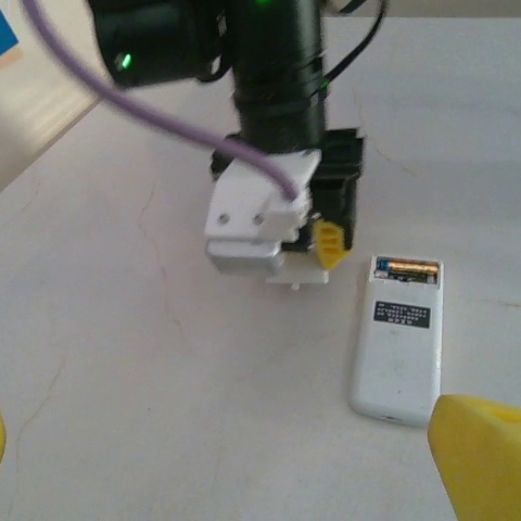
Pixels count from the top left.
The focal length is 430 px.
distance from camera to the batteries at [405, 264]? Reply in plain English.
=> Depth: 13.2 inches.
does the tool need to go right to center on the batteries at [405, 264]
Yes or no?
=> Yes
